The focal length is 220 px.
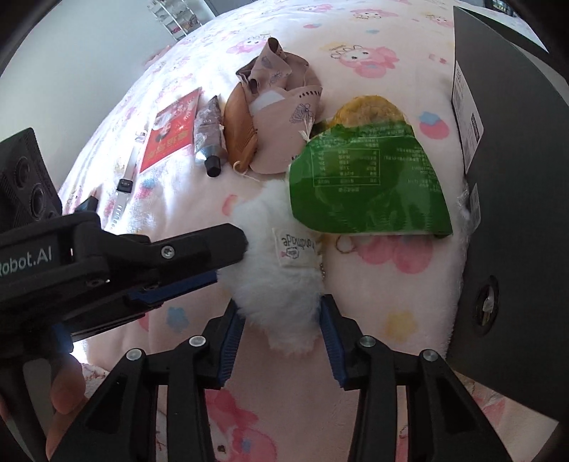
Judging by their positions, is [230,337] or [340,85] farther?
[340,85]

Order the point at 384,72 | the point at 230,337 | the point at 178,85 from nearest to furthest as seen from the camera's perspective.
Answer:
the point at 230,337
the point at 384,72
the point at 178,85

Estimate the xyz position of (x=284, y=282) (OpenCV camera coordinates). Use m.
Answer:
(0.001, 0.019, 0.105)

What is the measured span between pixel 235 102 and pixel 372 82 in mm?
138

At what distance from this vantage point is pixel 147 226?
0.192 metres

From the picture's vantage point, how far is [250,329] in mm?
128

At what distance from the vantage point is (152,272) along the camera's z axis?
0.256 ft

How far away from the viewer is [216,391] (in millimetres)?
119

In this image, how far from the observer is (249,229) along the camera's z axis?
0.368 ft

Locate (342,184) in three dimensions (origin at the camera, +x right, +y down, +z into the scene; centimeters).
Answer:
(3.2, -3.1, 10.8)

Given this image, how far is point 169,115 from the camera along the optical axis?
0.257 meters

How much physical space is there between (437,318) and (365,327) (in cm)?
4.4

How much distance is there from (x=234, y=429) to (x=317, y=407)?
60mm

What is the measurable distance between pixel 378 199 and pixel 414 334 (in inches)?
3.05

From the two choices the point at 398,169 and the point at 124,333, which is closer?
the point at 398,169

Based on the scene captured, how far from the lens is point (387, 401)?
0.154 feet

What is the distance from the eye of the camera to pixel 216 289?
0.473ft

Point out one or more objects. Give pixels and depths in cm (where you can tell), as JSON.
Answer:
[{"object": "white fluffy toy", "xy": [280, 280], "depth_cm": 10.5}, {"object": "black box", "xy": [515, 213]}]
